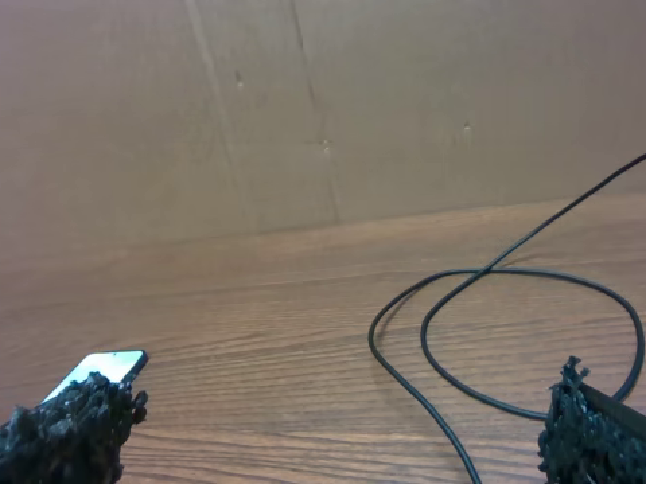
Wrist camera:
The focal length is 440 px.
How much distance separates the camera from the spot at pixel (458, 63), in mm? 527 mm
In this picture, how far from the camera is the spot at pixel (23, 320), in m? 0.606 m
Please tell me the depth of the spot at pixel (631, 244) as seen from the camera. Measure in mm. 438 mm
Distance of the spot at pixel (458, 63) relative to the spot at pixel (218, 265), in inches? 16.3 in
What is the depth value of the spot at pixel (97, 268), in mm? 720 mm
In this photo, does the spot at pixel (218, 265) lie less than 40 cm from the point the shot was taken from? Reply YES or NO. NO
